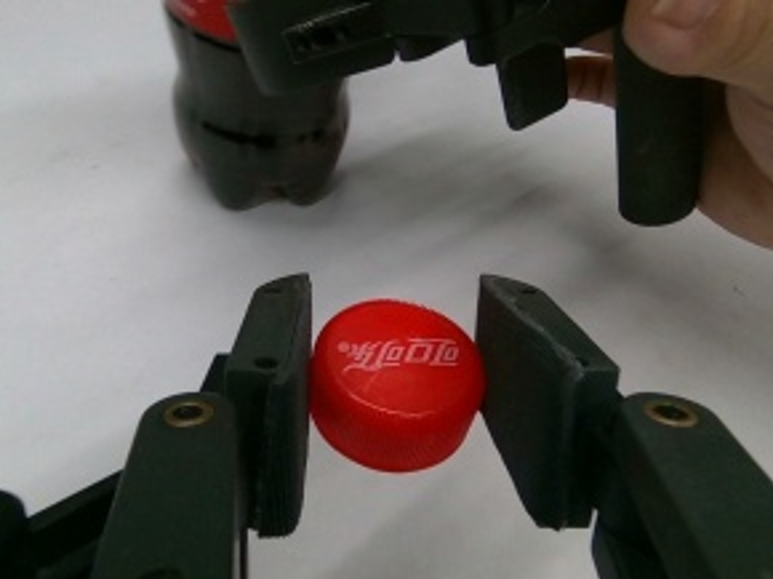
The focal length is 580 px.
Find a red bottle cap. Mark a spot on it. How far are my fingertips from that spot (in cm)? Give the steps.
Where the fingertips would meet: pixel (406, 330), depth ≈ 11.2 cm
Red bottle cap: pixel (398, 385), depth ≈ 9.5 cm
Forward = object depth - fingertip depth = 9.5 - 11.2 = -1.7 cm
Right of the fingertips ≈ -0.3 cm
Down from the fingertips ≈ 0.9 cm
Straight-line distance = √(forward² + right² + down²) = √((-1.7)² + (-0.3)² + 0.9²) = 1.9 cm
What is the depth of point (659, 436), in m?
0.068
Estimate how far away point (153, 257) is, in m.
0.197
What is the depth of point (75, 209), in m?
0.204
